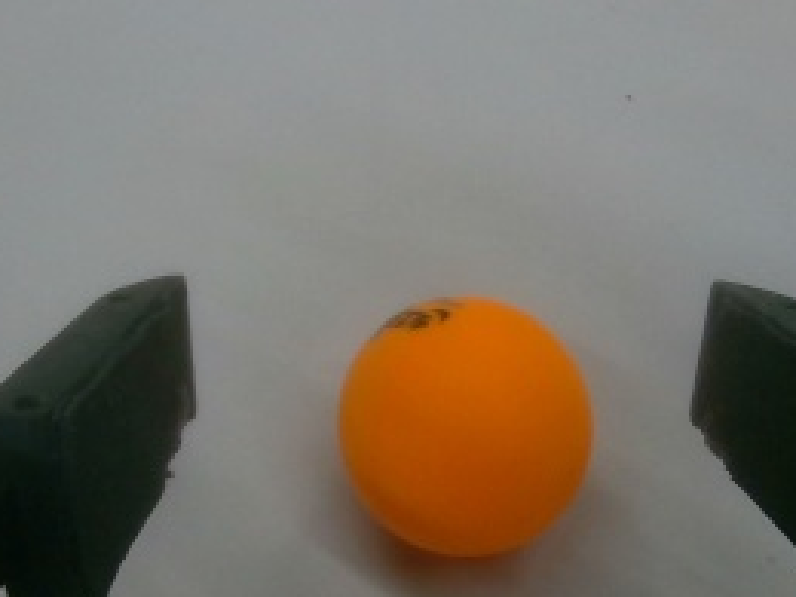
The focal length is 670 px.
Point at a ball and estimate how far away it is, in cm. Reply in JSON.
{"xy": [463, 420], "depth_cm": 9.6}
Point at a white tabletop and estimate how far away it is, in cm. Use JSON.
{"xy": [197, 84], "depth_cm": 18.8}
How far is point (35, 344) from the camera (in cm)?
14.3
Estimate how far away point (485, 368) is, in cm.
9.7
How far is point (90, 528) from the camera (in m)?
0.067
